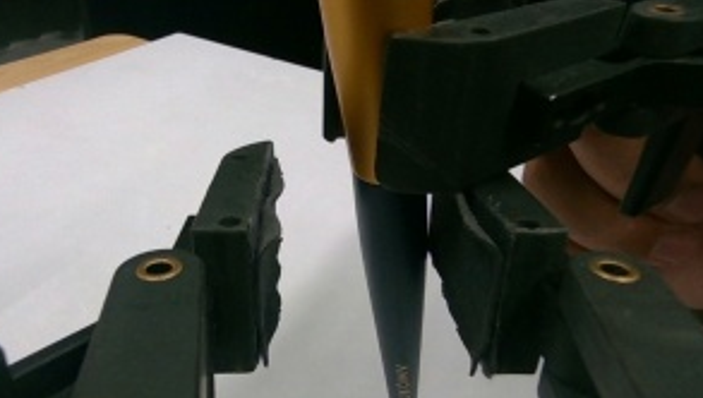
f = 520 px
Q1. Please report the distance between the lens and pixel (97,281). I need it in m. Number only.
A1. 0.249

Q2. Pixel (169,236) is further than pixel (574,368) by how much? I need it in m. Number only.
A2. 0.212

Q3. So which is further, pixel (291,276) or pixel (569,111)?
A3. pixel (291,276)

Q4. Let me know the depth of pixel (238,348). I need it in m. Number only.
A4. 0.084

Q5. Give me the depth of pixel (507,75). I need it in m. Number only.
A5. 0.072

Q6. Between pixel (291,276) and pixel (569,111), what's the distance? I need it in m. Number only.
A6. 0.208

